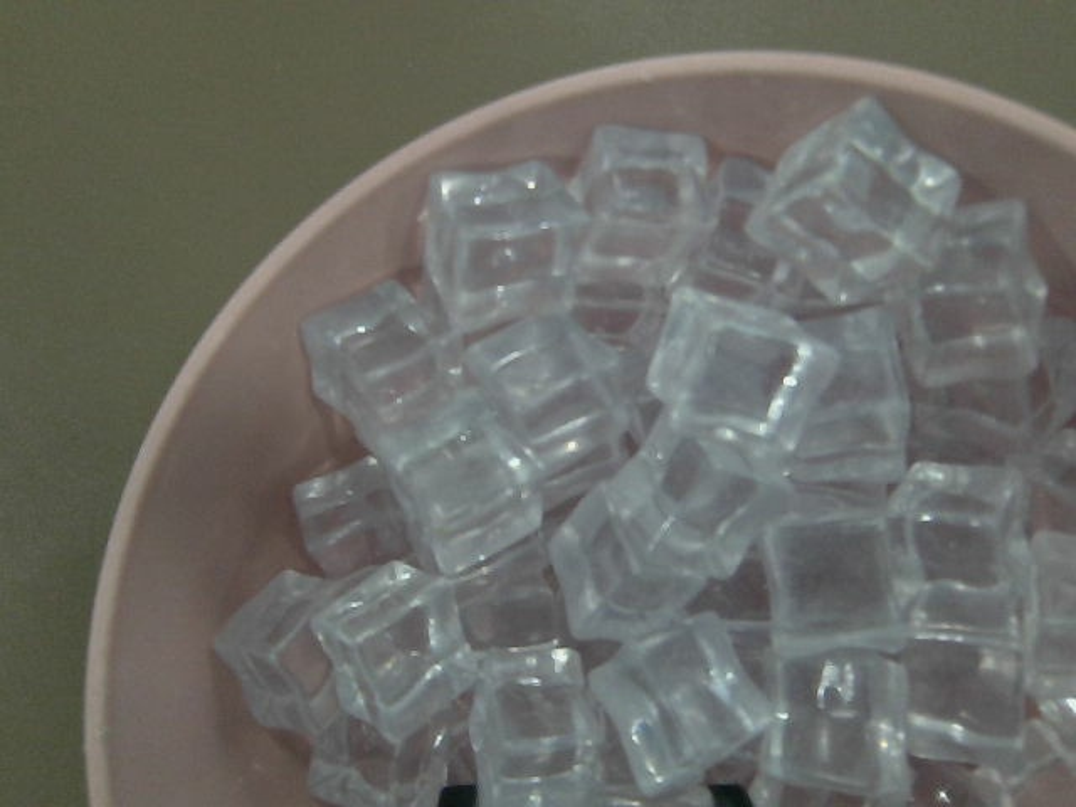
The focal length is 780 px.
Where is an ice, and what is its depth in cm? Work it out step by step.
Position in the image: (678, 696)
Opposite edges: (650, 635), (711, 764)
Apparent size = sqrt((711 - 650)**2 + (764 - 635)**2) = 143 px
Physical size ~ 2.5 cm
Depth = focal length * physical size / apparent size = 780 * 2.5 / 143 = 13.6 cm
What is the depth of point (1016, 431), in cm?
14.4
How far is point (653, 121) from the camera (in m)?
0.137
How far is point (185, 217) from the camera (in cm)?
24.8
